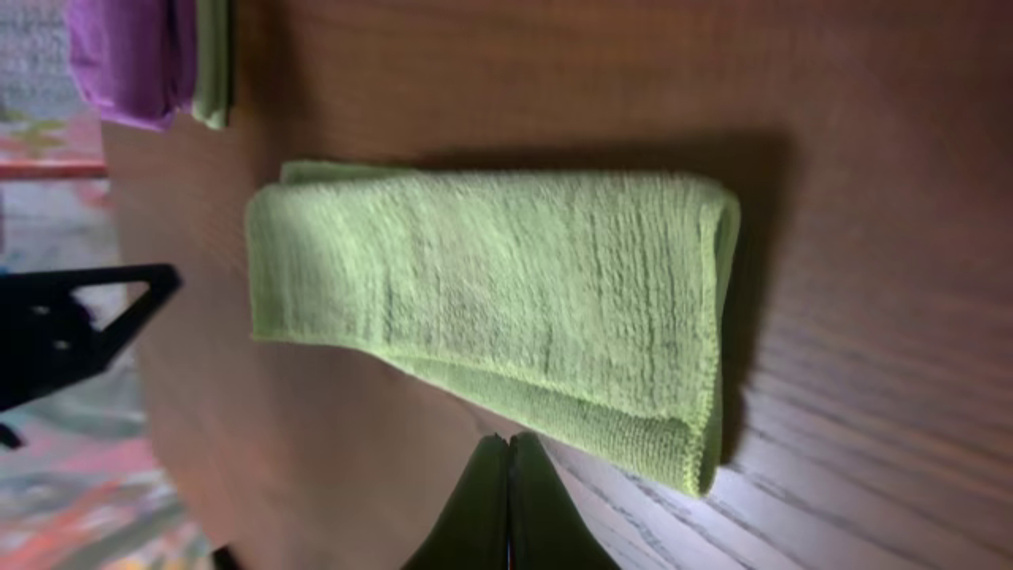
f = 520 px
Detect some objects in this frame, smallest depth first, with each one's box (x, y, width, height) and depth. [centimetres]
green cloth: [247, 163, 492, 333]; 18.1 cm
purple cloth: [66, 0, 130, 130]; 33.9 cm
green cloth: [192, 0, 39, 130]; 37.6 cm

